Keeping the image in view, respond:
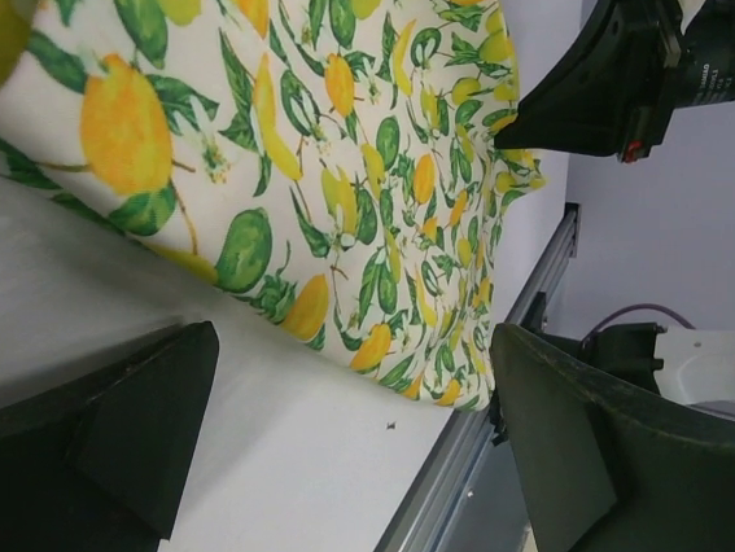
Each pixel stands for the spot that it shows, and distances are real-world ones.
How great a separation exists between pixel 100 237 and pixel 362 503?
0.698 ft

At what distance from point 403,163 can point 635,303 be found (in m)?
0.727

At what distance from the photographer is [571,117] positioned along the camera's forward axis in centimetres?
33.1

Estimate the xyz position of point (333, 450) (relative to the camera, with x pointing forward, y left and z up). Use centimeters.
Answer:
(23.7, 1.6, -8.2)

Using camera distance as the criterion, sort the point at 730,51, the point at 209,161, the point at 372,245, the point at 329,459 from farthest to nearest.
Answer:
the point at 730,51, the point at 329,459, the point at 372,245, the point at 209,161

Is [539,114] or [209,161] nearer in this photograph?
[209,161]

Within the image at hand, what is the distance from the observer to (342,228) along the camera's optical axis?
17.7 cm

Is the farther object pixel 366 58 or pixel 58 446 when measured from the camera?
pixel 366 58

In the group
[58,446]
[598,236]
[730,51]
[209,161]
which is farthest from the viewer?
[598,236]

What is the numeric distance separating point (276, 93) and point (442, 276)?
15.6 centimetres

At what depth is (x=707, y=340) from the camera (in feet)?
1.534

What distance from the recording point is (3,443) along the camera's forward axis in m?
0.067

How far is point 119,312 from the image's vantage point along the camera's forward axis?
12.8cm

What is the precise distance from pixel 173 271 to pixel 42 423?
0.224ft

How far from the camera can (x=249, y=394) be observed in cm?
17.8

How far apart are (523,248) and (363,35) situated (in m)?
0.368

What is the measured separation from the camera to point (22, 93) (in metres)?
0.081

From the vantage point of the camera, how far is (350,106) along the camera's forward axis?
0.627 feet

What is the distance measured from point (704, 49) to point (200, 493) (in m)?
0.330

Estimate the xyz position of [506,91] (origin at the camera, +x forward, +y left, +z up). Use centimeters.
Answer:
(29.8, -8.2, 10.9)

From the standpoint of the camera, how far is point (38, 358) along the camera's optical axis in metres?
0.112

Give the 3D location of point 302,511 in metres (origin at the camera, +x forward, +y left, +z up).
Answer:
(0.222, 0.028, -0.104)

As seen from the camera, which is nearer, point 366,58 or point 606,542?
point 606,542
